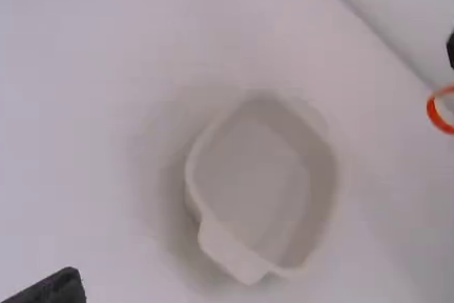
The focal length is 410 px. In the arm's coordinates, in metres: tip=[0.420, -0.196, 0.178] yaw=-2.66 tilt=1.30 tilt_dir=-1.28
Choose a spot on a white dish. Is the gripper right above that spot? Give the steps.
White dish: pixel (261, 188)
Going straight down, the gripper lands: below the picture
Gap right in the picture: about 0.112 m
Gap up in the picture: about 0.210 m
Picture right, in the arm's axes = (cos(yaw), sin(yaw)) = (cos(-2.66), sin(-2.66)) = (-0.886, -0.463)
Picture up, in the arm's axes = (-sin(yaw), cos(yaw)) = (0.463, -0.886)
Move = gap right * picture right + gap up * picture up = 0.112 * (-0.886, -0.463) + 0.210 * (0.463, -0.886) = (-0.002, -0.238) m
Target = tip + move = (0.420, -0.196) + (-0.002, -0.238) = (0.418, -0.434) m
Length of the move = sqrt((-0.002)^2 + (-0.238)^2) = 0.238 m
Lined up (within 0.02 m)? 0.238 >= 0.02, so no
